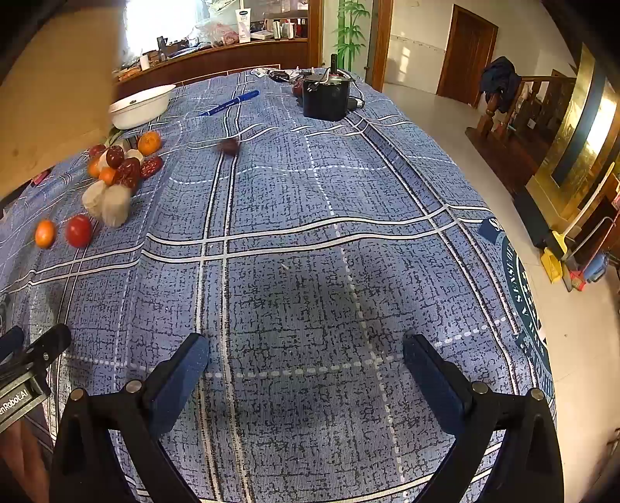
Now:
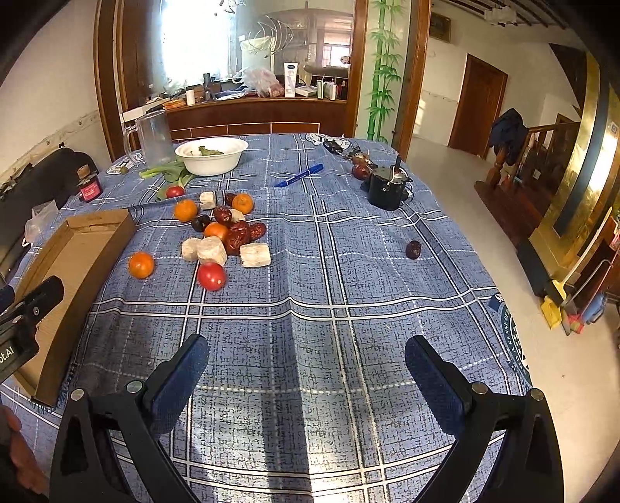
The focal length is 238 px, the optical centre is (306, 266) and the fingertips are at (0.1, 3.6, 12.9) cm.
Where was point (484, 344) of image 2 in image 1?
[472, 301]
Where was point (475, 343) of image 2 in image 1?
[453, 299]
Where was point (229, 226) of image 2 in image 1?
[117, 166]
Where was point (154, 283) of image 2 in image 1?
[57, 247]
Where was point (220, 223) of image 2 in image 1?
[110, 166]
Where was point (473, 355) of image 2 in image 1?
[445, 325]
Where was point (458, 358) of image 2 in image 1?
[416, 330]
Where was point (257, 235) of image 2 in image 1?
[150, 171]
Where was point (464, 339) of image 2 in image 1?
[428, 293]
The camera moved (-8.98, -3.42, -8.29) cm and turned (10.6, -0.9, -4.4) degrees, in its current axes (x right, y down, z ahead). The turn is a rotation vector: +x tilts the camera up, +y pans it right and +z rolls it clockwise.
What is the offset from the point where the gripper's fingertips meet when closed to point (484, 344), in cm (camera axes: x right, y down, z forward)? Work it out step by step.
In image 1: (472, 301)
Lens distortion: too large to triangulate
Depth ~ 18.1 cm
Right of the camera ~ 18.0 cm
Down from the camera ~ 7.9 cm
From the fingertips = (right, down, depth) - fingertips = (18.0, 7.9, 18.1) - (0.1, 3.6, 12.9) = (17.9, 4.3, 5.2) cm
If I closed now, would that point be between the fingertips? no
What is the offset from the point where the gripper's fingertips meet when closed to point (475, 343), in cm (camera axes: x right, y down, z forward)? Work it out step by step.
In image 1: (453, 299)
Lens distortion: too large to triangulate
Depth ~ 18.6 cm
Right of the camera ~ 17.1 cm
Down from the camera ~ 7.7 cm
From the fingertips = (right, down, depth) - fingertips = (17.1, 7.7, 18.6) - (0.1, 3.6, 12.9) = (17.0, 4.1, 5.7) cm
If I closed now, would that point be between the fingertips? no
